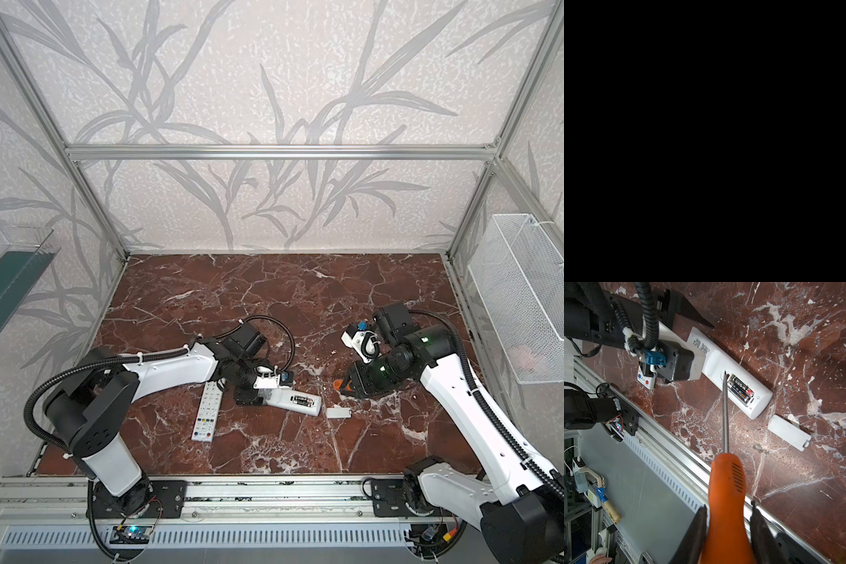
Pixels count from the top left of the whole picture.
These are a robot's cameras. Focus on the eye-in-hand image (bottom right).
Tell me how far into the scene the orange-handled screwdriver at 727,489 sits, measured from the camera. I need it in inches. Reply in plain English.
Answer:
In this image, the depth of the orange-handled screwdriver at 727,489 is roughly 3.1 inches.
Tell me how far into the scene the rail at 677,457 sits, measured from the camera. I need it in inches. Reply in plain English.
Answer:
In this image, the depth of the rail at 677,457 is roughly 15.3 inches.
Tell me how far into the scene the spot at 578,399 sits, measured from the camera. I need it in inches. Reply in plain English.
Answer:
In this image, the depth of the spot at 578,399 is roughly 16.4 inches.
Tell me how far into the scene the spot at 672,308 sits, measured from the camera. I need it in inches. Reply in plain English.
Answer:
In this image, the depth of the spot at 672,308 is roughly 8.2 inches.
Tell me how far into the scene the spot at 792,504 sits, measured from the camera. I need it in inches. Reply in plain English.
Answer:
In this image, the depth of the spot at 792,504 is roughly 9.2 inches.
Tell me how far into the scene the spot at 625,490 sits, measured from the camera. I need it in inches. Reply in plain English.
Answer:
In this image, the depth of the spot at 625,490 is roughly 22.7 inches.
